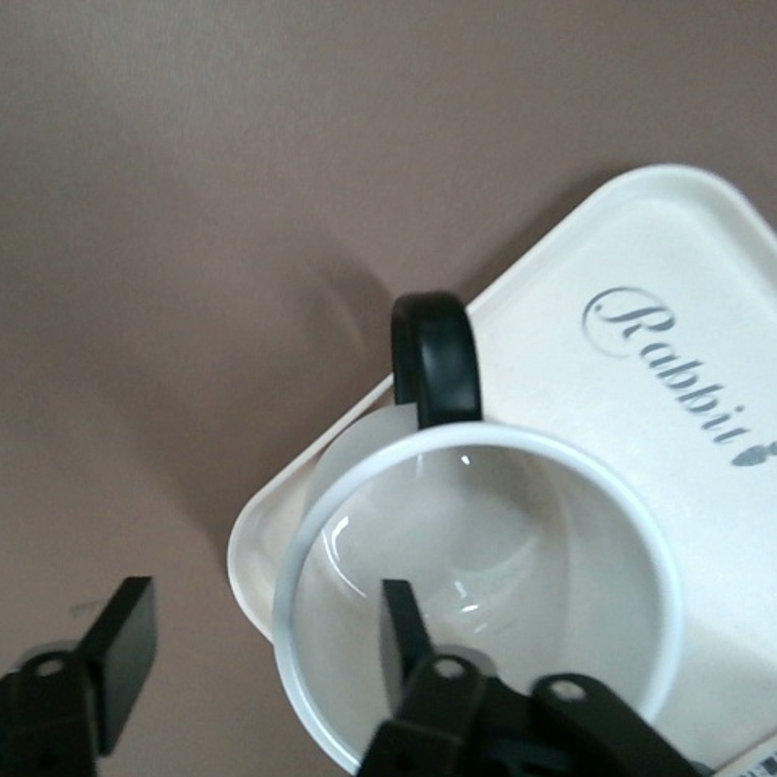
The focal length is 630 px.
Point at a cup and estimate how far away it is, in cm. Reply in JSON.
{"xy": [534, 559], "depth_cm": 22.8}
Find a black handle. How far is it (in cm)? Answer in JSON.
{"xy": [434, 347], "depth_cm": 15.1}
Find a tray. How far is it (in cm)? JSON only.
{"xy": [649, 335], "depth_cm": 22.1}
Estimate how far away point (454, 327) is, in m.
0.151
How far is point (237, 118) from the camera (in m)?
0.221
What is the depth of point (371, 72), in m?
0.218
